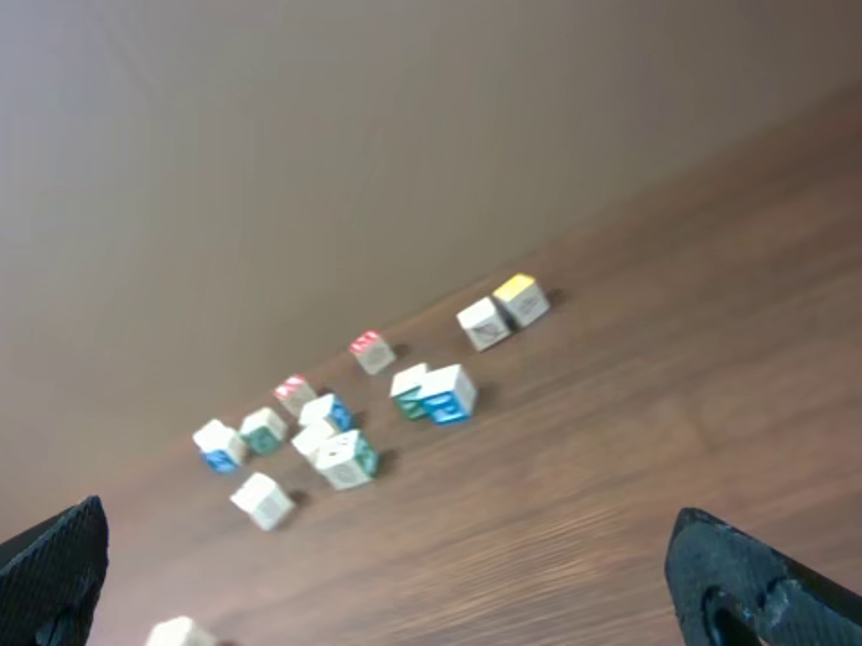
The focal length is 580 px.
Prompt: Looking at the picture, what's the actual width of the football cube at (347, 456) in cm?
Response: 4.2cm.

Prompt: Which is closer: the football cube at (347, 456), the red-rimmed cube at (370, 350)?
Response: The football cube.

